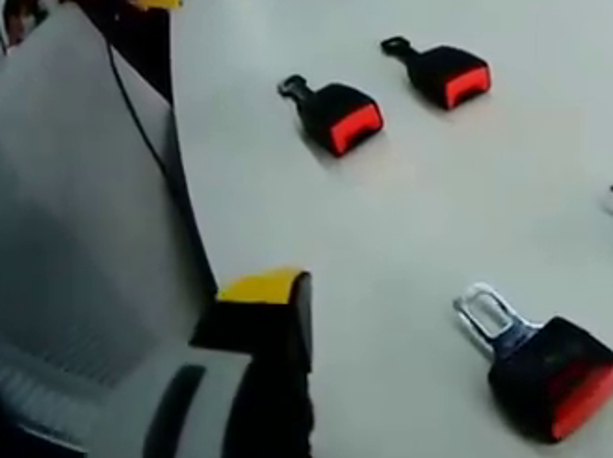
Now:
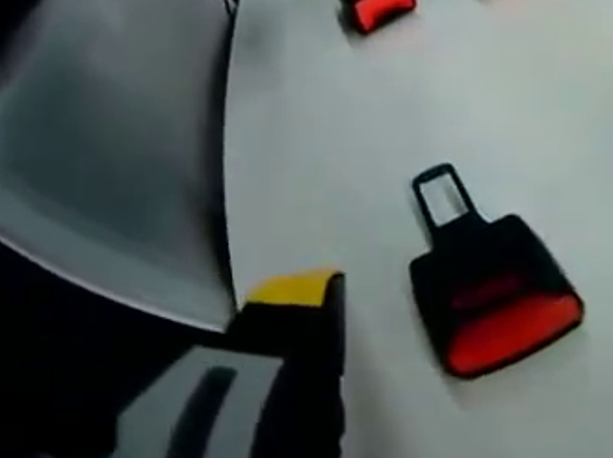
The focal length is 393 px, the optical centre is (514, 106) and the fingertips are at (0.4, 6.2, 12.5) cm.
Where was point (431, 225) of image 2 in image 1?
[486, 338]
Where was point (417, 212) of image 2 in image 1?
[466, 329]
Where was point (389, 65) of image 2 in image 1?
[375, 193]
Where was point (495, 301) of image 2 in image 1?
[572, 380]
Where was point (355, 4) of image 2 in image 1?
[329, 128]
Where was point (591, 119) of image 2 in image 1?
[576, 226]
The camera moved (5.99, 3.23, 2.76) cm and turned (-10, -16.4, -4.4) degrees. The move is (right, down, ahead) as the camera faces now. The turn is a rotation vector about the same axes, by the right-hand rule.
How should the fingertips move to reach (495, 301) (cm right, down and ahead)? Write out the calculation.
In image 1: (572, 380)
Lens distortion: large, but it has little effect on this depth
With the camera's turn undone = (572, 380) rotated by (10, 16.4, 4.4) degrees = (664, 312)
Disparity in x = 664 - 495 = 169 px
Pixels from centre = 664 - 514 = 150 px
Depth = (focal length * move right - pixels from centre * move ahead) / disparity = (393 * 5.99 - 150 * 2.76) / 169 = (2354.07 - 414) / 169 = 1940.07 / 169 = 11.5 cm
Right of the camera ~ -0.6 cm
Down from the camera ~ 6.3 cm
From the fingertips = (right, down, depth) - fingertips = (-0.6, 6.3, 11.5) - (0.4, 6.2, 12.5) = (-1.0, 0.1, -1.0) cm
Is that point where the fingertips would close? yes
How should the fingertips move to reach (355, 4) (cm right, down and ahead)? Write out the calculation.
In image 1: (329, 128)
Lens distortion: large, but it has little effect on this depth
With the camera's turn undone = (329, 128) rotated by (10, 16.4, 4.4) degrees = (454, 51)
Disparity in x = 454 - 355 = 99 px
Pixels from centre = 454 - 514 = -60 px
Depth = (focal length * move right - pixels from centre * move ahead) / disparity = (393 * 5.99 - (-60) * 2.76) / 99 = (2354.07 - (-165.6)) / 99 = 2519.67 / 99 = 25.5 cm
Right of the camera ~ -11.2 cm
Down from the camera ~ -7.2 cm
From the fingertips = (right, down, depth) - fingertips = (-11.2, -7.2, 25.5) - (0.4, 6.2, 12.5) = (-11.6, -13.4, 13.0) cm
Is that point where the fingertips would close? no
